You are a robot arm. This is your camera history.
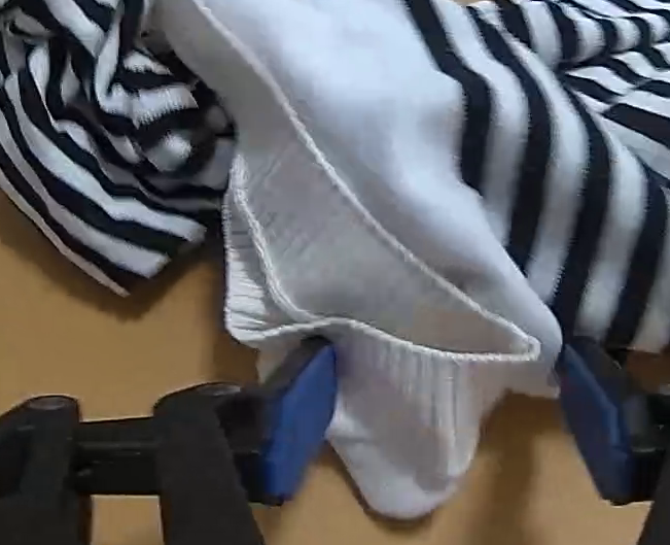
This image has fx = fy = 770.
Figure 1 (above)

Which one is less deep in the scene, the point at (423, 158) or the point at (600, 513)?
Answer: the point at (423, 158)
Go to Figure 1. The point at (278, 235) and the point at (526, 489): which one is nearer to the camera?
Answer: the point at (278, 235)
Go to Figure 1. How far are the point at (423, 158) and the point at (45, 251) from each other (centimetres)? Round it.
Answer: 13 centimetres
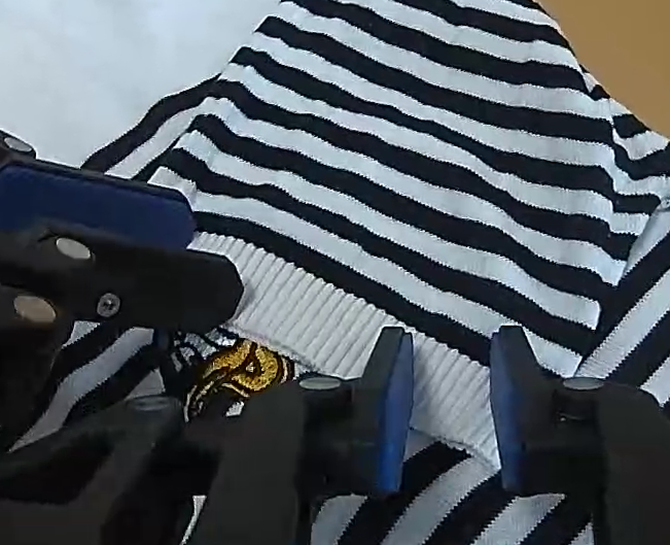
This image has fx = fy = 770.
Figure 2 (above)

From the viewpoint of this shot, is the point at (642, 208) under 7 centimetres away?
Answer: no
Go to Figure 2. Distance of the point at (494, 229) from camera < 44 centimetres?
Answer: yes
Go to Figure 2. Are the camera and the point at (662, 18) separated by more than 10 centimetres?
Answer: yes
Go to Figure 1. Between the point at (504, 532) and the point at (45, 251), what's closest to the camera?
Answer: the point at (504, 532)
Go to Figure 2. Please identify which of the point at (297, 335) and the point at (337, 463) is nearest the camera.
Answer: the point at (337, 463)
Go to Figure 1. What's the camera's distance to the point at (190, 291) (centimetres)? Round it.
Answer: 22 centimetres
